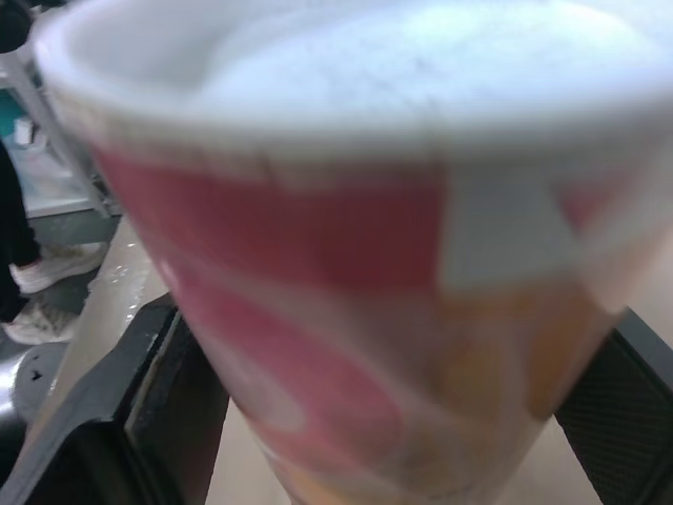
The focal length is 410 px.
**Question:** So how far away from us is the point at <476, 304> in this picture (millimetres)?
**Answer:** 61 mm

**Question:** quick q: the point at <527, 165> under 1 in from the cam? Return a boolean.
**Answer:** false

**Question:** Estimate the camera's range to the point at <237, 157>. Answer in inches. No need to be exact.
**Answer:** 4 in

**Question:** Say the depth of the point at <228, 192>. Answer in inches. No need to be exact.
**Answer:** 3 in

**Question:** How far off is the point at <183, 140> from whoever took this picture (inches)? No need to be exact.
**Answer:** 4 in

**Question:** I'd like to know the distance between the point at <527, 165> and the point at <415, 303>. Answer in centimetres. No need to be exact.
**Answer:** 5 cm

